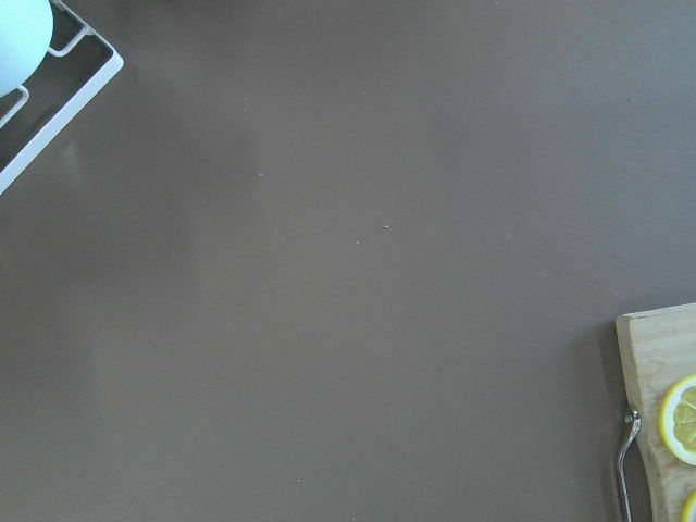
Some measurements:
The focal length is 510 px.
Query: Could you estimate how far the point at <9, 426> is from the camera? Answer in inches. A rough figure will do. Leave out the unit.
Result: 12
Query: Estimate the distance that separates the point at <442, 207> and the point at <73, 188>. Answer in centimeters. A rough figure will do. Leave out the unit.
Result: 24
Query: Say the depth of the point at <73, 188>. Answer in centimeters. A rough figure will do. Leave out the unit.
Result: 32
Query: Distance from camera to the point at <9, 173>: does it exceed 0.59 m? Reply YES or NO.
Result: NO.
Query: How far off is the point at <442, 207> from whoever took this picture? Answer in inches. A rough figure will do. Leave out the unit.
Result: 13
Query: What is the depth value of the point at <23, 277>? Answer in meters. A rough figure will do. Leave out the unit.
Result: 0.32
